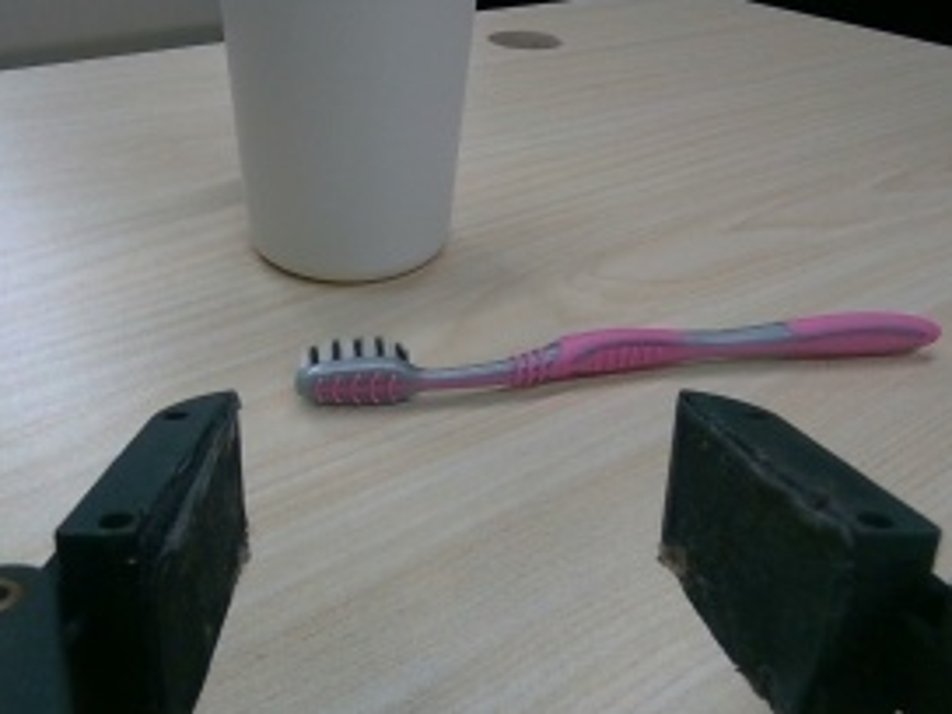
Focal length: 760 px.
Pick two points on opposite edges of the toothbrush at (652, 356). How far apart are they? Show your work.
Real span: about 18.2 cm
Edges: (298, 376), (931, 341)
Span in the image = sqrt((931 - 298)^2 + (376 - 341)^2) = 634 px
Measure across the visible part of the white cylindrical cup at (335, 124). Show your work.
Real span: about 6.7 cm
Edges: (236, 124), (460, 124)
Span in the image = 460 - 236 = 224 px
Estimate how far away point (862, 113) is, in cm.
39.7
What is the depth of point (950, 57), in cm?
48.3
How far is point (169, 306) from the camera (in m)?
0.233
